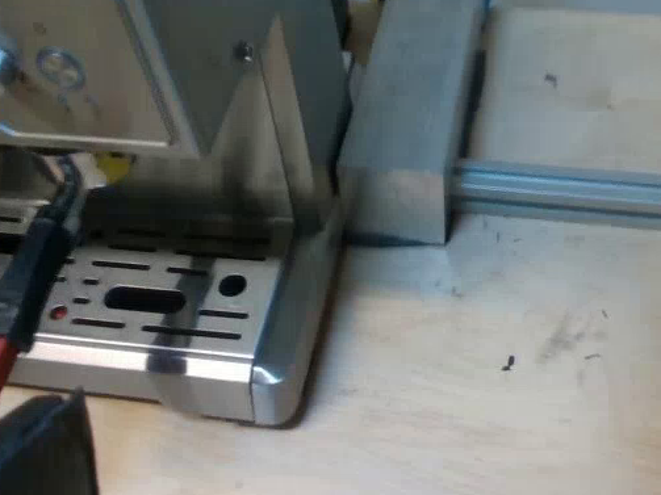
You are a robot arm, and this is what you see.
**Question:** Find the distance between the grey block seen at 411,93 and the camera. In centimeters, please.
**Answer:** 60.5 cm or so.

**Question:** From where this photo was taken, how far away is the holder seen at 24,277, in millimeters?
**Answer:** I'd say 425 mm.

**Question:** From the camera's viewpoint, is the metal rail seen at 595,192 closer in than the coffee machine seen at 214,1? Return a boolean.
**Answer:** False

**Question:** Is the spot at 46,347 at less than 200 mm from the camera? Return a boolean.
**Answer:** False

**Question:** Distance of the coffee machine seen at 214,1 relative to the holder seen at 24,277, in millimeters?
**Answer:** I'd say 177 mm.

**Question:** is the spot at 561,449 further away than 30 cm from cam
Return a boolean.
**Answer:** True

